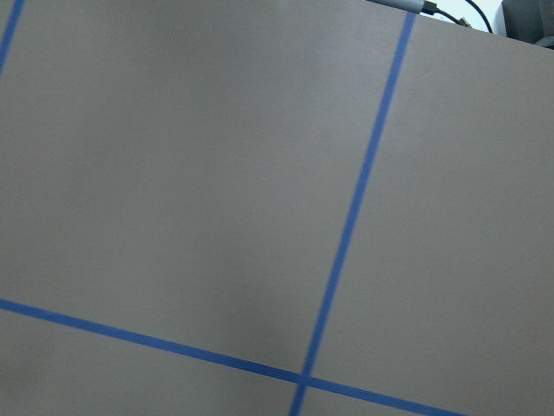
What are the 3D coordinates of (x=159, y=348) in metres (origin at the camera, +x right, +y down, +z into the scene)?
(-0.120, 0.144, 0.417)

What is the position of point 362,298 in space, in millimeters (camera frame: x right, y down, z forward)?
(89, 93, 424)

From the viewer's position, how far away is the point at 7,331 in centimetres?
41.5

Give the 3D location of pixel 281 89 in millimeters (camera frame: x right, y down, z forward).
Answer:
(5, -124, 430)

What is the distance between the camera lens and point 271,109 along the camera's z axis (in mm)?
429

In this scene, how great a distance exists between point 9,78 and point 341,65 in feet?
1.14

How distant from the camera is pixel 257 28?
1.418 feet

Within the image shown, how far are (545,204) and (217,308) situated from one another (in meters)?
0.36

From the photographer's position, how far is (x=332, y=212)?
0.43 meters

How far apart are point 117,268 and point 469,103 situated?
1.330 feet

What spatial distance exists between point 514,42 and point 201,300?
1.407 feet

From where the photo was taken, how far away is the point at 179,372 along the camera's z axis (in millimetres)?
417

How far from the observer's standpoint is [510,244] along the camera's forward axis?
42.9 cm

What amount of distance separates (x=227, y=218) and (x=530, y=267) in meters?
0.32

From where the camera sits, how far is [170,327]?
418 mm

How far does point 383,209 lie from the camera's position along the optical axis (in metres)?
0.43

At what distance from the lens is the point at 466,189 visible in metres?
0.43

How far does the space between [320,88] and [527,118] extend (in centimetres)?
22.3
